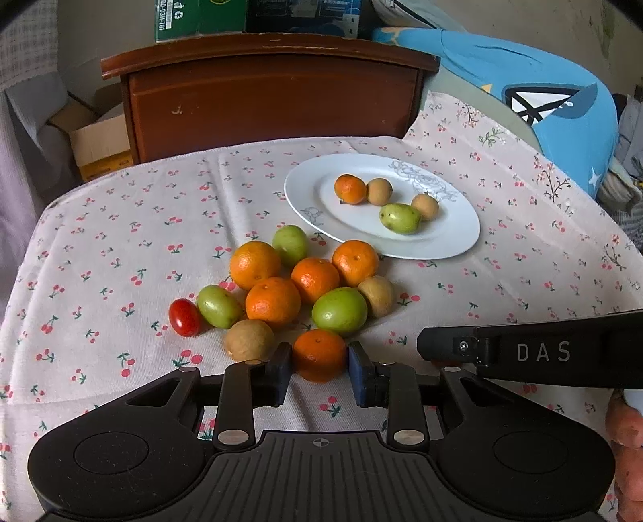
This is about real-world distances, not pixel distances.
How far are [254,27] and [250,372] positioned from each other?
0.671m

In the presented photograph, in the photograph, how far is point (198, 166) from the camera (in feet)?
1.120

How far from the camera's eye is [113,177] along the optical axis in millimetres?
311

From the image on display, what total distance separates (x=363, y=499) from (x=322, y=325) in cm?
13.0

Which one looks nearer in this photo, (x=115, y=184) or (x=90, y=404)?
(x=90, y=404)

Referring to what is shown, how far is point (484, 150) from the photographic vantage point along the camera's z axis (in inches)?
13.75

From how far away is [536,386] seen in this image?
15.8 cm

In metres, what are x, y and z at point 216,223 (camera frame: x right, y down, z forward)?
(-0.098, -0.050, 0.259)

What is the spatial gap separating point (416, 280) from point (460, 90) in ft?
1.136

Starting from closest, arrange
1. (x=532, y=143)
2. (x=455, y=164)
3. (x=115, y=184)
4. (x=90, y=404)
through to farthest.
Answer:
(x=90, y=404) < (x=532, y=143) < (x=115, y=184) < (x=455, y=164)

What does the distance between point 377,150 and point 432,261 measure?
9.86 inches

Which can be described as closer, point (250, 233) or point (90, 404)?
point (90, 404)

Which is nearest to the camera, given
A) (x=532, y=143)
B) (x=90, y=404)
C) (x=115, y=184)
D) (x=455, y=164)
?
(x=90, y=404)

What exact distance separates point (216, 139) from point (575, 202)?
0.473 metres

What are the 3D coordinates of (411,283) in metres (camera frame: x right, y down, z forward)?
(0.068, 0.004, 0.222)

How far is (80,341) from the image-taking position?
0.506ft

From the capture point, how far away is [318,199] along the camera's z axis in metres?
0.286

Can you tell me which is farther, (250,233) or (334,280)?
(250,233)

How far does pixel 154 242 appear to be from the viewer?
23.5 centimetres

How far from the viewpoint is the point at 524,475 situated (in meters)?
0.041

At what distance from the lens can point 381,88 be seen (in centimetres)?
39.6

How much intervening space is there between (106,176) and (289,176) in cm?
25.8

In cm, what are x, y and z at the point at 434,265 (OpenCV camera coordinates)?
(9.4, -1.0, 24.2)
